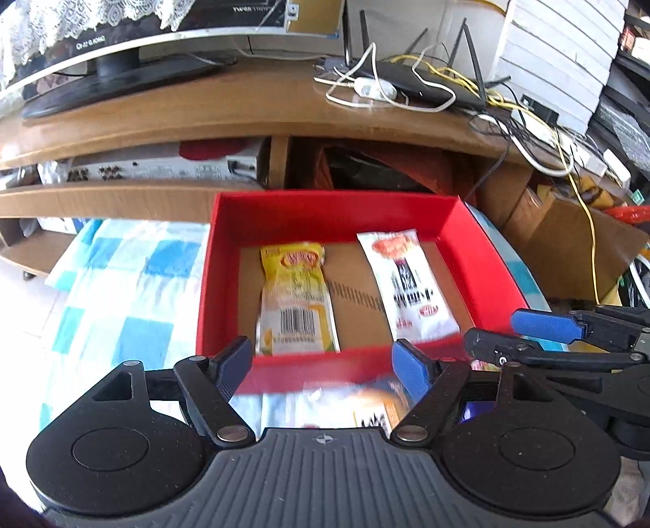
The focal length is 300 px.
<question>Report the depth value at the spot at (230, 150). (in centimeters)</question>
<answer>34.8 cm</answer>
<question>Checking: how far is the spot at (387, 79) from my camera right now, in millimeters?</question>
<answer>390 mm</answer>
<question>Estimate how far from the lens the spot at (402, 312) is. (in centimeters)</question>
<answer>28.5 cm</answer>
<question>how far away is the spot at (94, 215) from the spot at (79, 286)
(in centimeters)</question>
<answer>13.2 cm</answer>
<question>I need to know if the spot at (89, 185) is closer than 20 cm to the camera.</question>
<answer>no</answer>
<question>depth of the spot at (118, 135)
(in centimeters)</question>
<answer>24.7 cm</answer>
